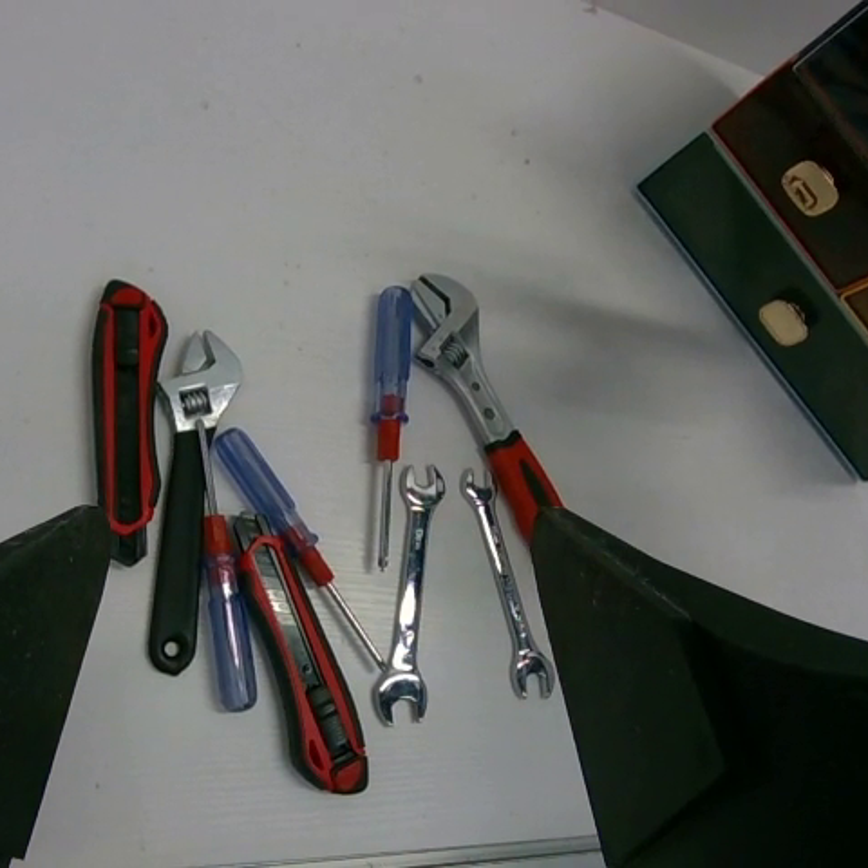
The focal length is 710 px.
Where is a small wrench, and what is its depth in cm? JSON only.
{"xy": [400, 682], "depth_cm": 40.3}
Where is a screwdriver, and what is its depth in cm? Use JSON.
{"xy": [266, 496], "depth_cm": 39.1}
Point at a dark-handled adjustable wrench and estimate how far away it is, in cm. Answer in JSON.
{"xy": [194, 396], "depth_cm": 39.6}
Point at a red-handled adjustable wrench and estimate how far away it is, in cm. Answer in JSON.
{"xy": [443, 302], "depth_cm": 47.6}
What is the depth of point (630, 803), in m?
0.099
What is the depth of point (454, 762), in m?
0.406
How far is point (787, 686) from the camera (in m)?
0.063
